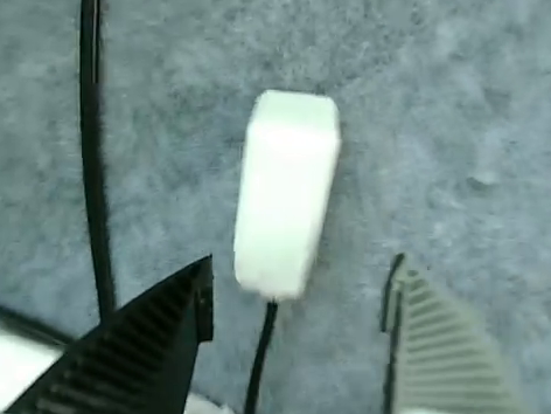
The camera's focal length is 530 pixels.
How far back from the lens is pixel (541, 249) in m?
0.157 m
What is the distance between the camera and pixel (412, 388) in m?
0.089 m
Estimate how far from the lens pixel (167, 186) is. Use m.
0.153 m
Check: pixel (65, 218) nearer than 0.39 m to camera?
yes
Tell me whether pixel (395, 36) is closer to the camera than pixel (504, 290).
yes
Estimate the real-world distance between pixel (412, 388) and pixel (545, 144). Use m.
0.086 m
